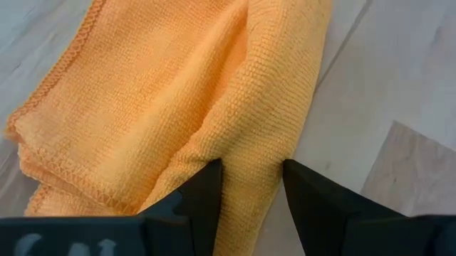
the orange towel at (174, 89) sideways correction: left: 3.5 centimetres
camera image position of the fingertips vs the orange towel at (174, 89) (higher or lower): lower
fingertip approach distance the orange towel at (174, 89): 0.9 centimetres
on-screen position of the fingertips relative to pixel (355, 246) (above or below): above
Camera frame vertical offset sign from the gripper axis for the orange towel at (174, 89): up
